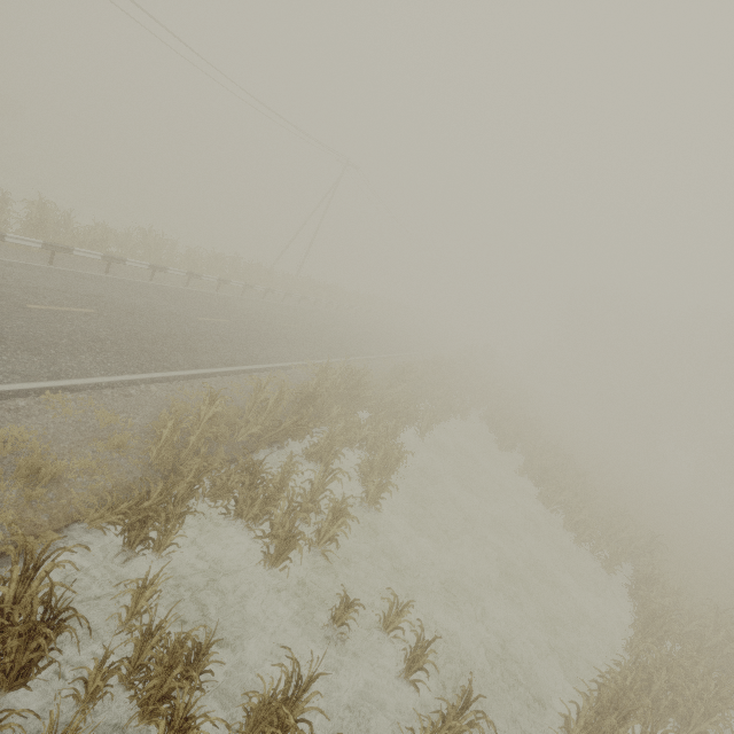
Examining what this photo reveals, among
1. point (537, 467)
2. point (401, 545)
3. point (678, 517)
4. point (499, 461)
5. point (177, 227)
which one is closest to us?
point (401, 545)

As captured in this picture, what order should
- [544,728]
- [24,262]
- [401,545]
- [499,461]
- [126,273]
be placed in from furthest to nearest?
1. [499,461]
2. [126,273]
3. [24,262]
4. [401,545]
5. [544,728]

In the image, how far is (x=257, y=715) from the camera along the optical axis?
5.15 m

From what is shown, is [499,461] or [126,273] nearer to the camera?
[126,273]

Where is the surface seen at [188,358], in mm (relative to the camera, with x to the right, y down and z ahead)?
(-6127, -296, 12609)

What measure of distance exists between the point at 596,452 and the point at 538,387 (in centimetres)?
2593

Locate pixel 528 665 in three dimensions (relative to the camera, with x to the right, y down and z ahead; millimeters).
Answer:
(4109, 7619, 9359)

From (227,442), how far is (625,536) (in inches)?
699

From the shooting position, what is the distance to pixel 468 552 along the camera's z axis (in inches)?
494

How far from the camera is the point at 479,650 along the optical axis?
9.06 meters

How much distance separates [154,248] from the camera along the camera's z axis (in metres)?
19.8

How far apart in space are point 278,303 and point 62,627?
22520 mm

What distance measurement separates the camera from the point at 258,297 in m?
24.9

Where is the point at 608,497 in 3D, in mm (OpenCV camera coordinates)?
(15407, 8307, 23422)

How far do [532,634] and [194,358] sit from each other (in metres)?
13.6

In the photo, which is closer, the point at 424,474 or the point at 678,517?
the point at 424,474

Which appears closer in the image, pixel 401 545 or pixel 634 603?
pixel 401 545

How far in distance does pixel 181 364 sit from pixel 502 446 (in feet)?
60.0

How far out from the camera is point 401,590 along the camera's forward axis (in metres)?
9.61
